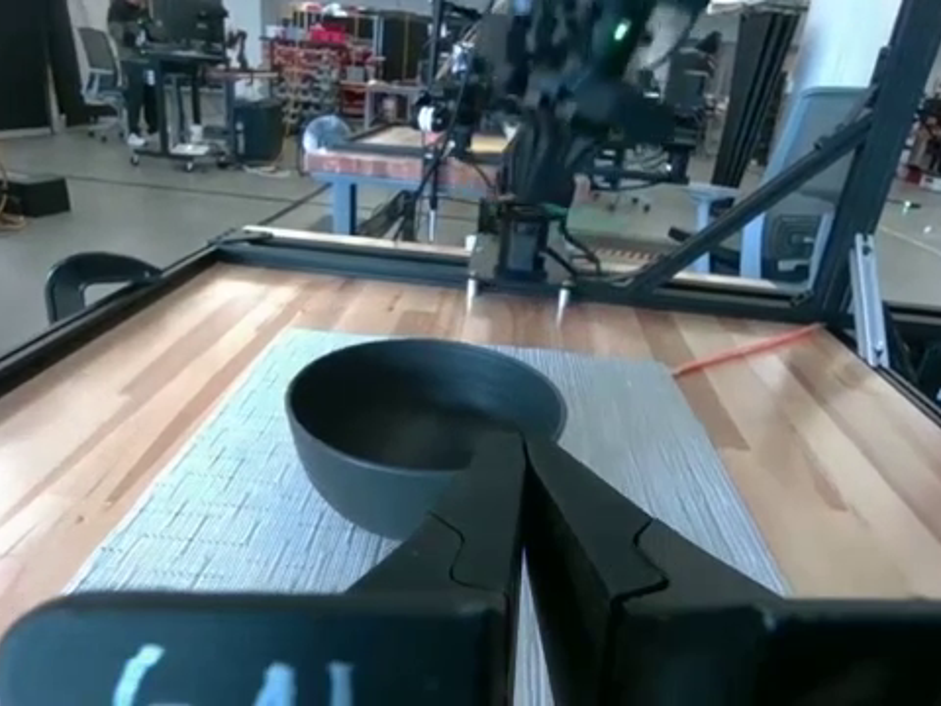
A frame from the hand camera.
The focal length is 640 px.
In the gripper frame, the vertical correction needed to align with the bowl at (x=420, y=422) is 12.4 cm down.
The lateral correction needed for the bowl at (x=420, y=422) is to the left.
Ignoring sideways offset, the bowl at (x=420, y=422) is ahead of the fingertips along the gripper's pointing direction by 27.7 cm.
